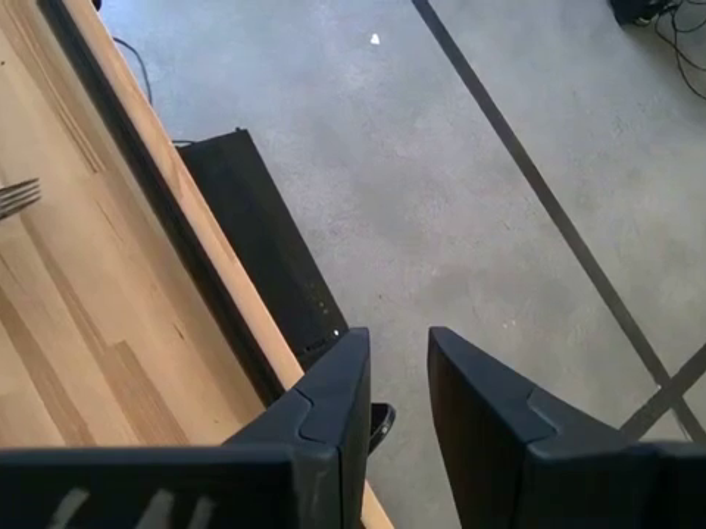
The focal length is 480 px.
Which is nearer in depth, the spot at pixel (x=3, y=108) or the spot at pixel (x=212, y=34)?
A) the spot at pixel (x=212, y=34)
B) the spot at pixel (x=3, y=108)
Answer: B)
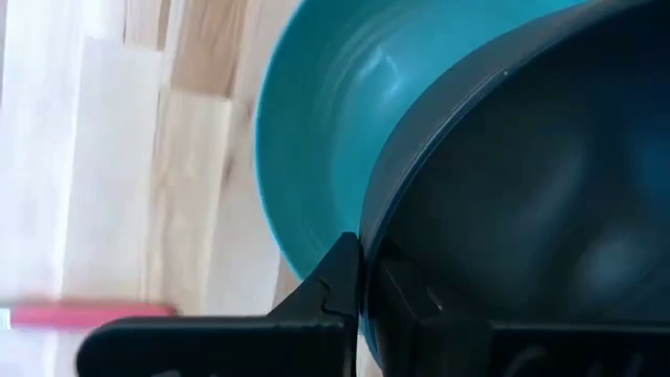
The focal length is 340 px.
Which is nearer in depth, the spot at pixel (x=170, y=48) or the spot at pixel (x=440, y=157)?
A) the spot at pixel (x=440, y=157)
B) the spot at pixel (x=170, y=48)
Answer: A)
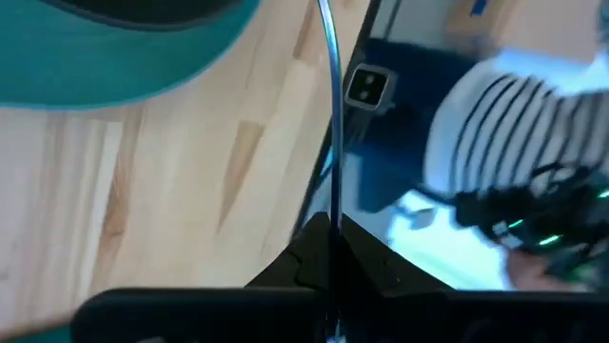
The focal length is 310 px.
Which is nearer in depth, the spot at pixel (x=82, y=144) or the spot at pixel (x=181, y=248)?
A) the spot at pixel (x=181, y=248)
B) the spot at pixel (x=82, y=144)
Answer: B)
